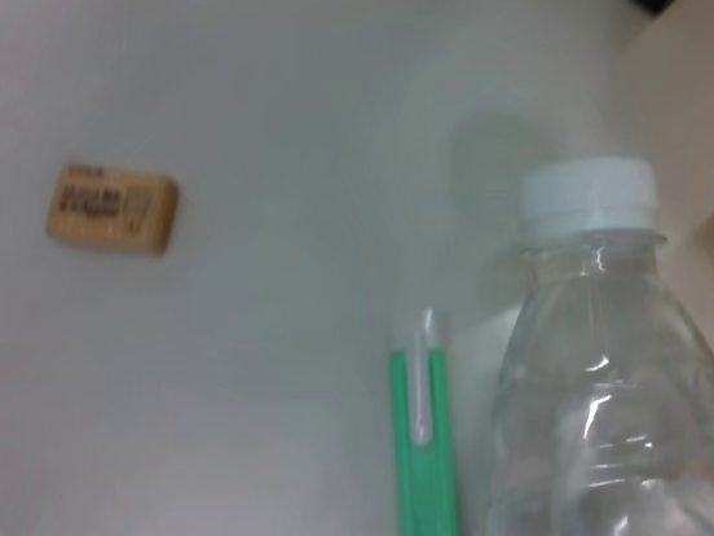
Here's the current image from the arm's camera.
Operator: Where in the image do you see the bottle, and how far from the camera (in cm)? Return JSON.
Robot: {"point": [621, 433], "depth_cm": 17.9}
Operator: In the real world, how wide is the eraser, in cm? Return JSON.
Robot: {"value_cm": 2.3}
